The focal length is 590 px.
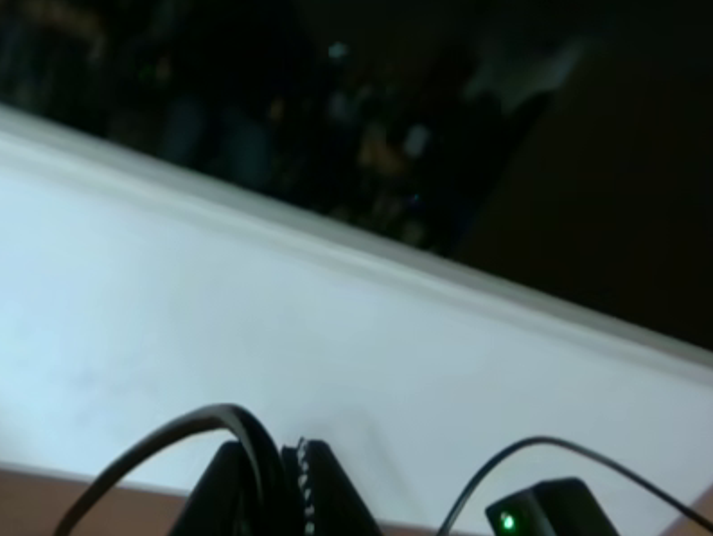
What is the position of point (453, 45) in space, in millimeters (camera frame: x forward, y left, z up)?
(618, -97, 228)

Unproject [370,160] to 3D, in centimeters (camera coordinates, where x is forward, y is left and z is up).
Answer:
(64.7, -1.3, 11.7)

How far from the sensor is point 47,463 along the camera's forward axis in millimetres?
609

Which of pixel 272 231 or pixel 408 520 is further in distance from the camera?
pixel 408 520

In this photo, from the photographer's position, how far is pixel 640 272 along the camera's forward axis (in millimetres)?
835

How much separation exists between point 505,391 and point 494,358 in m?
0.061

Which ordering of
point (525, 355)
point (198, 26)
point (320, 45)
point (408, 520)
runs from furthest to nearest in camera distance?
point (408, 520) > point (525, 355) > point (320, 45) > point (198, 26)

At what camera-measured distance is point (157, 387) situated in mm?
602

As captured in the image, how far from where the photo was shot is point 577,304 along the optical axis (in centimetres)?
81.1

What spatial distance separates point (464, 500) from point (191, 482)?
0.398m

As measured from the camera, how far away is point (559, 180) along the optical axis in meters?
0.730

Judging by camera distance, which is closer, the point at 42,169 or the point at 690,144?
the point at 42,169

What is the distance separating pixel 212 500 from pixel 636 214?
2.662 feet

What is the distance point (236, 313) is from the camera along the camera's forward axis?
23.14 inches

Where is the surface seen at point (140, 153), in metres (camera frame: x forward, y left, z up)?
(0.566, 0.218, 0.115)

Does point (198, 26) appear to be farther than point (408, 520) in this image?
No

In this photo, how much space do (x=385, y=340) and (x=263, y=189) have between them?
21.6 cm

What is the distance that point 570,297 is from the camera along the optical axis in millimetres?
820

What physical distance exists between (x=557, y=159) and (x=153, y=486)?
2.017 ft

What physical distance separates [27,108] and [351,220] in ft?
1.164

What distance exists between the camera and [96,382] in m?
0.577

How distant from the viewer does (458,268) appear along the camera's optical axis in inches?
27.89

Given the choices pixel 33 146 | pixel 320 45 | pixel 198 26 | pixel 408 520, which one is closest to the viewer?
pixel 33 146
